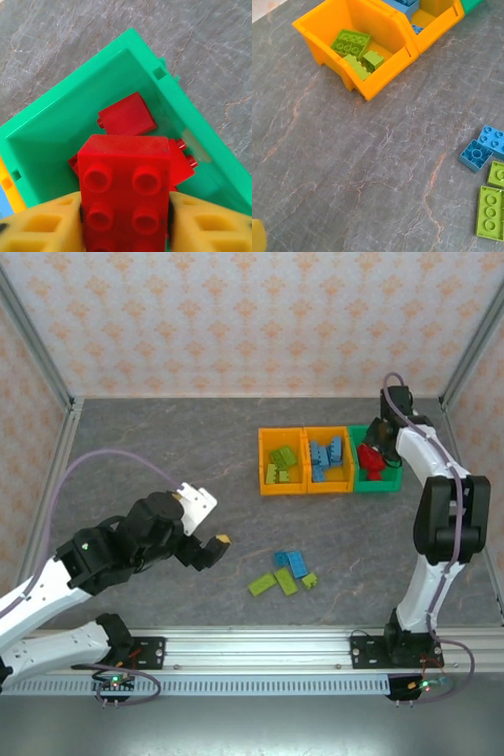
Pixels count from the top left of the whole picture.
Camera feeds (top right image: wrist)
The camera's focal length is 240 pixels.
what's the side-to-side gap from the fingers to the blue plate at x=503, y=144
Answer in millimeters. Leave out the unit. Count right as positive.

+164

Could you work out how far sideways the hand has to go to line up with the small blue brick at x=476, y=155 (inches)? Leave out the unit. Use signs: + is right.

+5.0

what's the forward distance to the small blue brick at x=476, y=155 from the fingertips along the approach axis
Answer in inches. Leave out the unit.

9.1

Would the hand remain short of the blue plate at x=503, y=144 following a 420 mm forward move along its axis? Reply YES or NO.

NO

